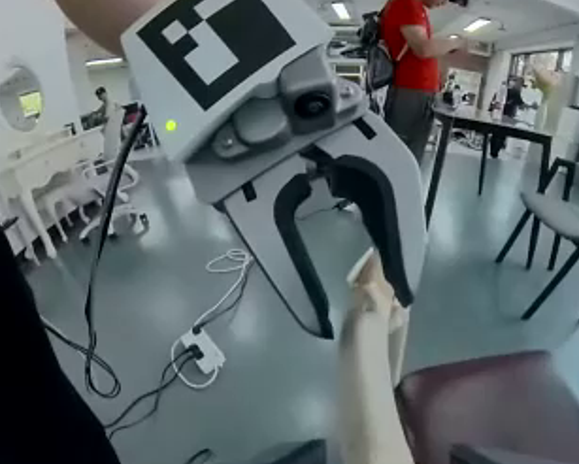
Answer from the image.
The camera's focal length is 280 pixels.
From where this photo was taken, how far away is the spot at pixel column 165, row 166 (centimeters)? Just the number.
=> 405.4
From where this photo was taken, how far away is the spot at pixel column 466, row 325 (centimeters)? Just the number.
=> 97.9
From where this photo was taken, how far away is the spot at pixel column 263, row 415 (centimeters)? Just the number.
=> 81.1
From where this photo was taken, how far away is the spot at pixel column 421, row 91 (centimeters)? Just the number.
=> 134.2
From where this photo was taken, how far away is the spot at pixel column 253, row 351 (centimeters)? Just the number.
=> 105.6
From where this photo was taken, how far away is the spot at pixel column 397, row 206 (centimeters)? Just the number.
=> 16.0
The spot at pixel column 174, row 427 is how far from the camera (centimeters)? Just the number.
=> 82.4
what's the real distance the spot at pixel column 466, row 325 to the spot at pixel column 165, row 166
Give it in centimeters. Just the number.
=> 410.6
